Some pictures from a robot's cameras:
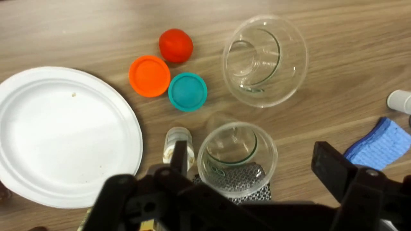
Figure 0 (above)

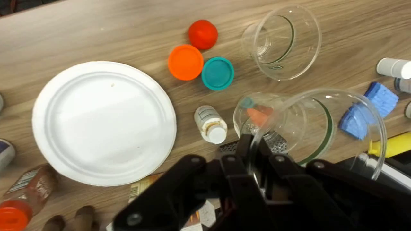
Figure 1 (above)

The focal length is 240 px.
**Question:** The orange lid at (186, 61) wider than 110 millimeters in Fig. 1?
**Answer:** no

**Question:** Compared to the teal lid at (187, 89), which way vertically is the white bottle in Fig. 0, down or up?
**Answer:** down

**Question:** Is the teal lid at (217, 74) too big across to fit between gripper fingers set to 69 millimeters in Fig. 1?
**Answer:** no

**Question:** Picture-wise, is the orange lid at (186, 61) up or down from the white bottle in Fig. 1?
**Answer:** up

